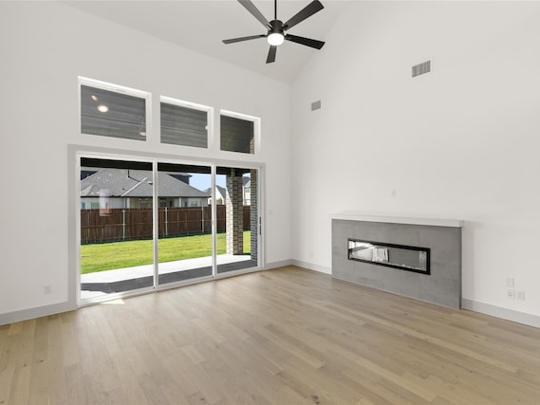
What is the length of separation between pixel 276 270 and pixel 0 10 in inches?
234

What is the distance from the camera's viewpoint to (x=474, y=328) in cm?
334

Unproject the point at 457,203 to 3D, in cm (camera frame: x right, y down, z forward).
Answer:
(271, 1, 405)

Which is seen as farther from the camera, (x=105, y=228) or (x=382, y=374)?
(x=105, y=228)

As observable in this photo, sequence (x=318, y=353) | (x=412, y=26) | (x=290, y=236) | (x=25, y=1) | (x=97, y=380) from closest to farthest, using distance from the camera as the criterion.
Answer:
(x=97, y=380)
(x=318, y=353)
(x=25, y=1)
(x=412, y=26)
(x=290, y=236)

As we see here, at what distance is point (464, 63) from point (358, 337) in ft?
13.1

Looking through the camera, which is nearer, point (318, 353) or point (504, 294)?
point (318, 353)

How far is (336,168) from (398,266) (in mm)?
2229

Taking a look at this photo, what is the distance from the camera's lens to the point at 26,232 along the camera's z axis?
3.61 meters

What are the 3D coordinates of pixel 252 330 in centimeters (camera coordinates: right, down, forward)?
(-20, 151, 328)

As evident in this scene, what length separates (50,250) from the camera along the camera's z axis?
3.78m

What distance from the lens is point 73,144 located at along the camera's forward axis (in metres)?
3.96

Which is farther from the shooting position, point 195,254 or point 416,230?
point 195,254

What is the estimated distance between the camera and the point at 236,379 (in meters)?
2.37

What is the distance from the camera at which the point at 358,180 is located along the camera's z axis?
5.36 meters

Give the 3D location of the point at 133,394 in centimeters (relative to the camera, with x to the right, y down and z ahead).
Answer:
(-108, 152, 218)

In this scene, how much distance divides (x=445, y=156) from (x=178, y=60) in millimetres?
4740

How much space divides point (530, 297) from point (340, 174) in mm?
3318

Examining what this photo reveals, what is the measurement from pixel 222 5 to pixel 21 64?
3.07 metres

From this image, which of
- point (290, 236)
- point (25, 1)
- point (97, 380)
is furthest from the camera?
point (290, 236)

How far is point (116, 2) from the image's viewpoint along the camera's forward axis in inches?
161

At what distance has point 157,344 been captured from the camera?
294cm

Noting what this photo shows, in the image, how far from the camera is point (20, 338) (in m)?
3.10
